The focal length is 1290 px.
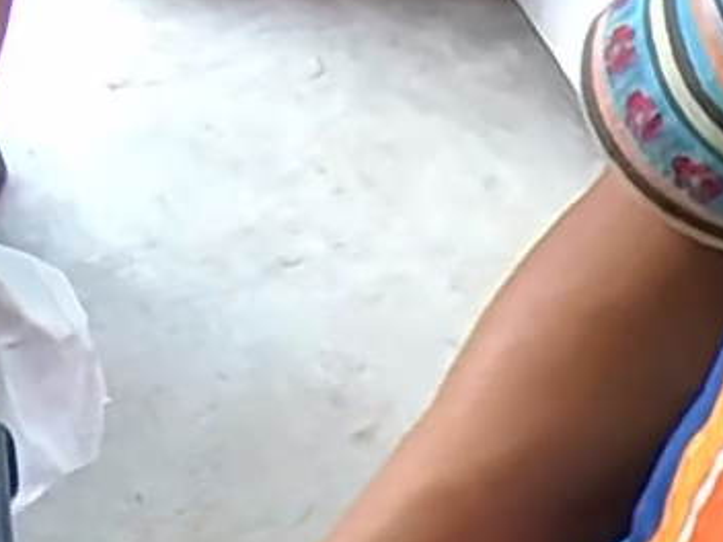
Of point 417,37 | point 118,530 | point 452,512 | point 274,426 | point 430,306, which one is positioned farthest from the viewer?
point 417,37

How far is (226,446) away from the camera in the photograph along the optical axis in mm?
1360

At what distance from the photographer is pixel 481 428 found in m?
0.336

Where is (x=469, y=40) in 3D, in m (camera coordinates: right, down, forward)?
(0.172, -0.374, 2.127)

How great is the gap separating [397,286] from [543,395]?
1249 mm

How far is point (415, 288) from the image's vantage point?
1583mm

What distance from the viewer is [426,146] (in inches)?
72.52

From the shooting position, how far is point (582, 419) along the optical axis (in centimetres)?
34.2

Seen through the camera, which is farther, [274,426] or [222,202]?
[222,202]

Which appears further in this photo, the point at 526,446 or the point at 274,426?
the point at 274,426

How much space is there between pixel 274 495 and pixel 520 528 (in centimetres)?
99.2

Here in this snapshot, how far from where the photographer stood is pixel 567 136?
6.087 ft

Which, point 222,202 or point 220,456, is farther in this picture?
point 222,202

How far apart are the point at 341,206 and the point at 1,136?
18.75 inches

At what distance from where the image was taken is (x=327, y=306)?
155.8cm

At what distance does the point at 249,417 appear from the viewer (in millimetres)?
1400

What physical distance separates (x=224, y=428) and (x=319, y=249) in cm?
34.8

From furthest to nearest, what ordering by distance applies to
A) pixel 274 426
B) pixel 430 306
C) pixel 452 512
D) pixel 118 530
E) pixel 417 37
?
pixel 417 37, pixel 430 306, pixel 274 426, pixel 118 530, pixel 452 512

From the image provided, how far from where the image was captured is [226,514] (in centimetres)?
127.9

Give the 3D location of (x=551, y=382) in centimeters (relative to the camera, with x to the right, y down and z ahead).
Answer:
(4.9, 2.9, 34.2)

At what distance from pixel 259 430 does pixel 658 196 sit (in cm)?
110.1

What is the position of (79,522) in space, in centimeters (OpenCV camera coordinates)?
(-27.6, 24.7, 123.7)

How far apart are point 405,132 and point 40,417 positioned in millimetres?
1149
